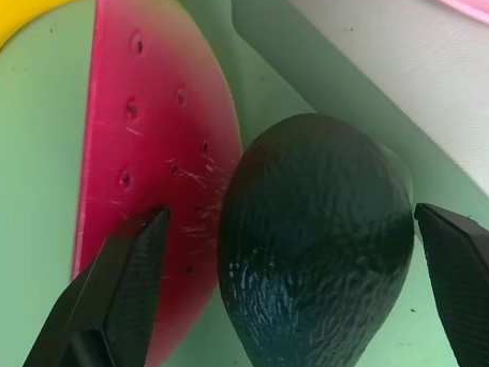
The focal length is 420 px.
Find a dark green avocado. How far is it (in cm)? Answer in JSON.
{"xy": [316, 249], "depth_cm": 10.3}
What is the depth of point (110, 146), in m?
0.104
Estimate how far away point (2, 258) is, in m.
0.198
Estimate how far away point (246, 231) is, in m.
0.108
